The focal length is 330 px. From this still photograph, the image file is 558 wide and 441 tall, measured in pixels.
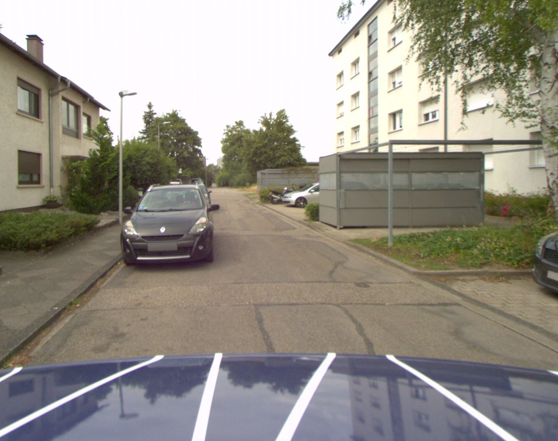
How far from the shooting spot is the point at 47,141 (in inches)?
508

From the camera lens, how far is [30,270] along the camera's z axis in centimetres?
550

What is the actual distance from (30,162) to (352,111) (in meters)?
25.0

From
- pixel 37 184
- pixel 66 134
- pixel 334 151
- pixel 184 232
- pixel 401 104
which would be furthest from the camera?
pixel 334 151

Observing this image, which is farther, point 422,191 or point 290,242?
point 422,191

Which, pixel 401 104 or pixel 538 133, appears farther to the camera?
pixel 401 104

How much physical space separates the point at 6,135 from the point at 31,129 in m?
1.69

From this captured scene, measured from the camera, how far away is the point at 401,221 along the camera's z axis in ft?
35.9

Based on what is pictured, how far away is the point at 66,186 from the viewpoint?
1351 cm

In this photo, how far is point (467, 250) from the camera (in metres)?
7.11

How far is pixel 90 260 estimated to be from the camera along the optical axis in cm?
649

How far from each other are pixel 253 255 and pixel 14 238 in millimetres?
4819

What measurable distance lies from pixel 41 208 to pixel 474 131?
19.5 meters

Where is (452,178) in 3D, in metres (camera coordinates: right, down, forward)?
(5.03, -1.33, 11.04)

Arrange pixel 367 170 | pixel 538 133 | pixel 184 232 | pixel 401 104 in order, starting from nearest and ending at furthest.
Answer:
pixel 184 232 → pixel 538 133 → pixel 367 170 → pixel 401 104

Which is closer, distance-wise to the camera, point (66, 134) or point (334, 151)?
point (66, 134)

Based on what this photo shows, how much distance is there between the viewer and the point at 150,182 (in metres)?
23.4

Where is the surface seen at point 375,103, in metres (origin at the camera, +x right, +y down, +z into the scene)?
(7.20, -9.13, 26.85)

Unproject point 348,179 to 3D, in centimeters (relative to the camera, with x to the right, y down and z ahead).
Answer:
(197, -126, 1043)

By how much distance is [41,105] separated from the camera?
1224 centimetres

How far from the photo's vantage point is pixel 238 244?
881 cm

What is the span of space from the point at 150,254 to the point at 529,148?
312 inches

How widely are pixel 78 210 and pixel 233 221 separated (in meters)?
5.86
